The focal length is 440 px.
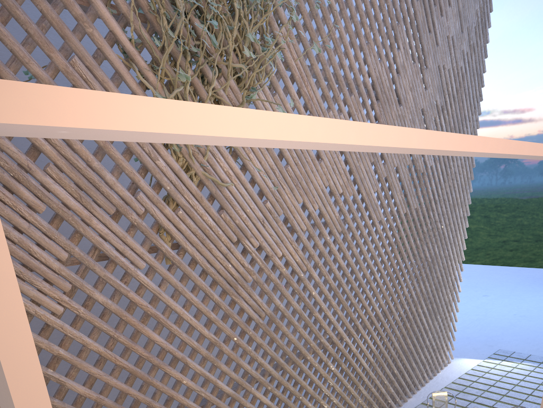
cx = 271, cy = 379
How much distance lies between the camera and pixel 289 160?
217 cm

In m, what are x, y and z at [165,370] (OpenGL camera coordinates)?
(-0.45, 0.04, -1.84)

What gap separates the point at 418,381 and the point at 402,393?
0.53 metres

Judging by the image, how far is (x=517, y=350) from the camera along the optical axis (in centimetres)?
530

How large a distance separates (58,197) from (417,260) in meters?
3.03

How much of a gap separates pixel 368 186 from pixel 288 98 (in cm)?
159

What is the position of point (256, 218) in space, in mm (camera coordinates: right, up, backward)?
(-72, 763, -2070)

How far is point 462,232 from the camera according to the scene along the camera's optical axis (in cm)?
442

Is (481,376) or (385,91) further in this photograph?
(481,376)

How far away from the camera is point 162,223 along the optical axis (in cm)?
168

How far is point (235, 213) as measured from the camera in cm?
196

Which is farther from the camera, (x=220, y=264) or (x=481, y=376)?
(x=481, y=376)

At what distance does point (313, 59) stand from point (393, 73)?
92 centimetres

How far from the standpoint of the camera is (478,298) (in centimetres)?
784

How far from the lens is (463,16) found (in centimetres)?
342

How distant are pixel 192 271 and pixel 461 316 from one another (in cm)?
602

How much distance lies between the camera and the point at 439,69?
3.30 meters

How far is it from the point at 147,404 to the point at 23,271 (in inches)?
27.0

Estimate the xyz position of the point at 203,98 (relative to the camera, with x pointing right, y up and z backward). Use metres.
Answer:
(-0.27, 1.10, -1.71)

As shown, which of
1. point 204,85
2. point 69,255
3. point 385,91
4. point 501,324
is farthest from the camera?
point 501,324

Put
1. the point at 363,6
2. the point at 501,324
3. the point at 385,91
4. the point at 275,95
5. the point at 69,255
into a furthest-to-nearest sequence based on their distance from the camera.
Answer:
the point at 501,324
the point at 363,6
the point at 385,91
the point at 275,95
the point at 69,255

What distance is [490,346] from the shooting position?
5477mm

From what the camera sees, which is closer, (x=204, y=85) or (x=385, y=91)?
(x=204, y=85)
